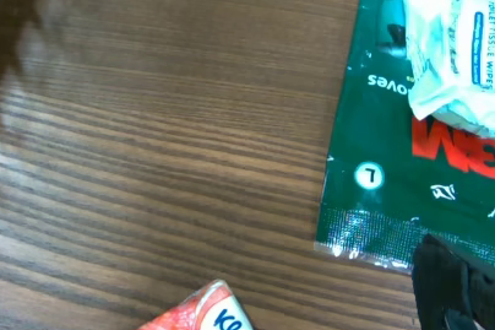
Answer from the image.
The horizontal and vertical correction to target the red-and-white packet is 2 mm right and 76 mm down.
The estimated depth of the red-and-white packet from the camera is 166 mm.
